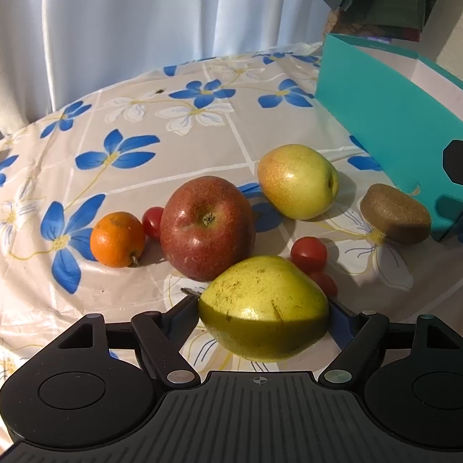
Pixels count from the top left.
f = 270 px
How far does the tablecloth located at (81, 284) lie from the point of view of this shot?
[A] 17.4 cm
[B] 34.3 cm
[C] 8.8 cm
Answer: A
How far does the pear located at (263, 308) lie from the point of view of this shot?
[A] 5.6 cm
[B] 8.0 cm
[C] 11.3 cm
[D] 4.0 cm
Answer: C
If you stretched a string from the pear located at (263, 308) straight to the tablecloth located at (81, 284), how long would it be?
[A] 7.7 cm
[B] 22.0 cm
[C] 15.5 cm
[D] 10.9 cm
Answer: C
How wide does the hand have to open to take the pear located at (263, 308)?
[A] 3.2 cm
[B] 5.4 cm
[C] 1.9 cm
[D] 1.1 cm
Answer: B
